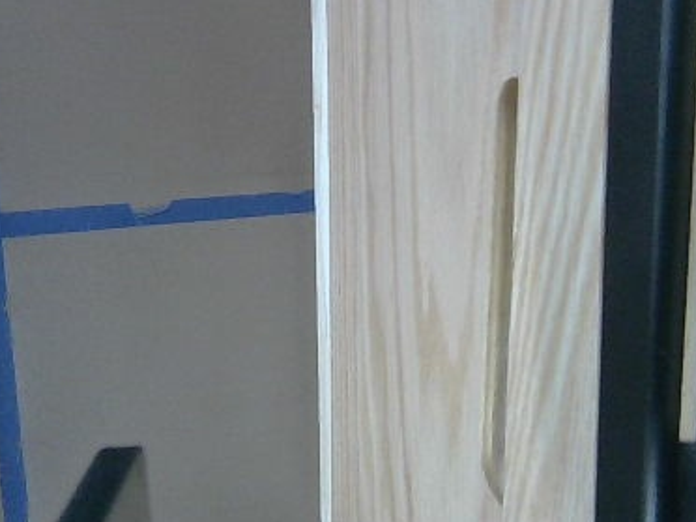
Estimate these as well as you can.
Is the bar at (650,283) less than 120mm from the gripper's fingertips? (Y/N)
Y

